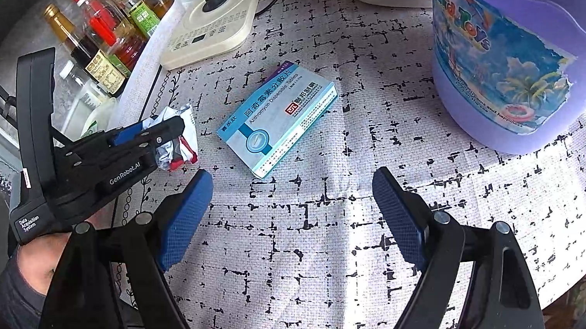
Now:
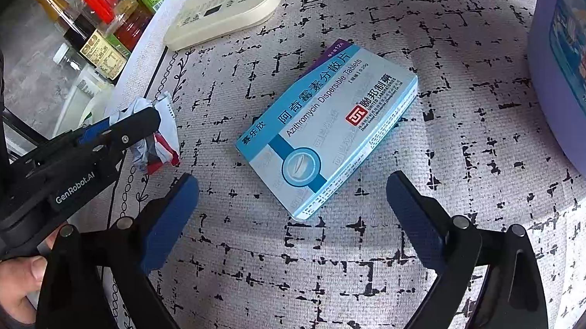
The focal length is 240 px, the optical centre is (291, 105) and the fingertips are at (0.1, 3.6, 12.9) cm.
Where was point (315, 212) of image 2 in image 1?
[269, 173]
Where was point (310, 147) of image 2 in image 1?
[263, 129]
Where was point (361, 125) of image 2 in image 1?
[294, 114]
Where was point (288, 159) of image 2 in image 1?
[250, 137]
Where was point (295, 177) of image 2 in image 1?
[254, 147]
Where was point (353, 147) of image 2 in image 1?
[288, 127]
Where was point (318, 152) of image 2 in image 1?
[267, 131]
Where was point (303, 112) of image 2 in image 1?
[260, 108]
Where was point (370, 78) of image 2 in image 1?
[301, 85]
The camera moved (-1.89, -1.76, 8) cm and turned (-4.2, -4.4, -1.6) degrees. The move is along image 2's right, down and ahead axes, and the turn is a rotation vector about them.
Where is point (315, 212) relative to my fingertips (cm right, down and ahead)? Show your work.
Same point in image 1: (269, 173)
Lens distortion: too large to triangulate
Estimated depth ≈ 13.0 cm
Right of the camera ≈ 1.4 cm
Down from the camera ≈ 6.3 cm
Offset = (right, down, depth) - fingertips = (1.4, 6.3, 13.0) - (0.1, 3.6, 12.9) = (1.3, 2.7, 0.1) cm
Between the fingers? no
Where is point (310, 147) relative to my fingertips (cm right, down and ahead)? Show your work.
Same point in image 1: (263, 129)
Lens distortion: small
Corrected for the turn = (263, 129) rotated by (4.2, 4.4, 1.6) degrees = (281, 111)
Disparity in y = 111 - 147 = -36 px
Pixels from centre = 111 - 105 = 6 px
Depth = (focal length * move down - pixels from centre * move ahead) / disparity = (240 * (-1.76) - 6 * 8) / (-36) = (-422.4 - 48) / (-36) = -470.4 / (-36) = 13.1 cm
Right of the camera = (x - centre x) * depth / focal length = (310 - 291) * 13.1 / 240 = 1.0 cm
Down from the camera = (y - centre y) * depth / focal length = (147 - 105) * 13.1 / 240 = 2.3 cm
Offset = (right, down, depth) - fingertips = (1.0, 2.3, 13.1) - (0.1, 3.6, 12.9) = (0.9, -1.3, 0.2) cm
Between the fingers? maybe
